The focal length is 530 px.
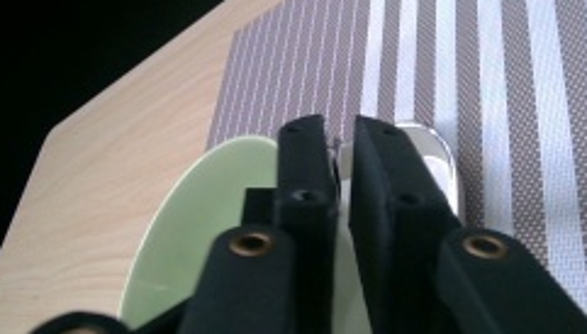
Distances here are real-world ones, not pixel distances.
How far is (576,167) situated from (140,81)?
47.8 cm

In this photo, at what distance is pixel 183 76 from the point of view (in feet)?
1.559

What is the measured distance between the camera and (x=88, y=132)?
641mm

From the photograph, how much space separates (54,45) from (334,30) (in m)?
1.300

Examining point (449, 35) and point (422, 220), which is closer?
point (422, 220)

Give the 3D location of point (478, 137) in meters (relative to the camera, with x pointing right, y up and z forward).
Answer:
(0.075, 0.012, 0.215)

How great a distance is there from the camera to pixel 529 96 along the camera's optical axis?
8.03 inches

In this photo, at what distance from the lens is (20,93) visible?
1.334 meters

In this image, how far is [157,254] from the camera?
246 mm

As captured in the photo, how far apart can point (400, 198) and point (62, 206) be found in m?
0.598

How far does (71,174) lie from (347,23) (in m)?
0.439

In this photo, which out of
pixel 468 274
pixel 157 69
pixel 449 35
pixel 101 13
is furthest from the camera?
pixel 101 13

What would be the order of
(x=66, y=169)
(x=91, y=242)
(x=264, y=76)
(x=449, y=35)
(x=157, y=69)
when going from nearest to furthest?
(x=449, y=35) → (x=264, y=76) → (x=91, y=242) → (x=157, y=69) → (x=66, y=169)

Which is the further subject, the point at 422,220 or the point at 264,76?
the point at 264,76

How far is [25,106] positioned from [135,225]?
3.579 feet

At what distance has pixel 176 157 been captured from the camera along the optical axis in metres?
0.421

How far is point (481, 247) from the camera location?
7.1cm

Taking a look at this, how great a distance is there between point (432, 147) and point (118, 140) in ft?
1.330

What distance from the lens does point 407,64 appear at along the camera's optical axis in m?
0.261

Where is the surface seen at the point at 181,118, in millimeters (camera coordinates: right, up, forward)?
(-95, 42, 445)

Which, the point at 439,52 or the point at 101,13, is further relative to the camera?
the point at 101,13

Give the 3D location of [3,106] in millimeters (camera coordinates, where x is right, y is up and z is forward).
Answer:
(-728, 153, 1304)

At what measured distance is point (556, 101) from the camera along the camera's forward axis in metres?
0.195
